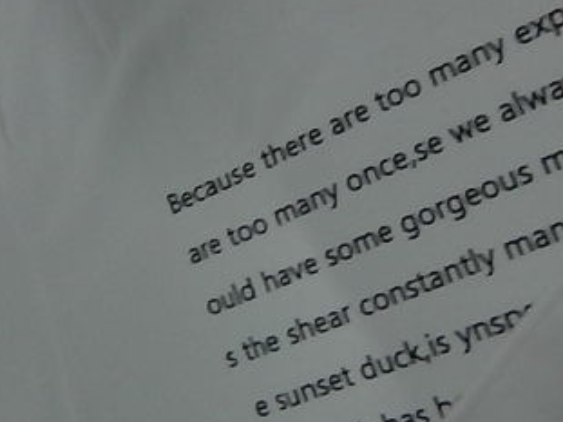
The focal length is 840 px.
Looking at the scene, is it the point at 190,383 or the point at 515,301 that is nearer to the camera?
the point at 515,301

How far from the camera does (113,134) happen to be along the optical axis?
0.372m

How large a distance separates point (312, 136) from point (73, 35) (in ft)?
0.409

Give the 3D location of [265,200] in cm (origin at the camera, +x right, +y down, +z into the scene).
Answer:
(-0.6, -0.5, 34.1)

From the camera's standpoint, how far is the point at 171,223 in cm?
36.3

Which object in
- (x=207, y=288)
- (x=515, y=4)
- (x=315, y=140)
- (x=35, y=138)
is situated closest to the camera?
(x=515, y=4)

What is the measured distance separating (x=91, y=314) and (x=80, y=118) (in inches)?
3.43

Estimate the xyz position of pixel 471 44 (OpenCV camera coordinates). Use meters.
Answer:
(0.069, -0.060, 0.295)

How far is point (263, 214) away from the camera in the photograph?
34.3cm

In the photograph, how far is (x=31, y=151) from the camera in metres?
0.393

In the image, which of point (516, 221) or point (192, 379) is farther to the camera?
point (192, 379)

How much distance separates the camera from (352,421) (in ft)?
1.094

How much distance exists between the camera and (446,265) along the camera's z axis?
309 millimetres

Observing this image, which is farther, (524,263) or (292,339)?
(292,339)

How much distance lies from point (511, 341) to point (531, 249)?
5.8 cm

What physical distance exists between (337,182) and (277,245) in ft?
0.122

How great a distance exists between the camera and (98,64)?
0.371 metres

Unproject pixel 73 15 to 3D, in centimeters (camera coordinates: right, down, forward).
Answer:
(-9.2, -8.7, 37.4)

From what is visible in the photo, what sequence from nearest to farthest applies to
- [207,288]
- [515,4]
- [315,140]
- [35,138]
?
1. [515,4]
2. [315,140]
3. [207,288]
4. [35,138]

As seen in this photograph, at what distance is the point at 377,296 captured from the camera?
0.323m

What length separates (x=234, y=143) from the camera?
0.345 m

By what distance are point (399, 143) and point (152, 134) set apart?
11.1cm

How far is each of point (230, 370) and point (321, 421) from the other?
0.144 ft
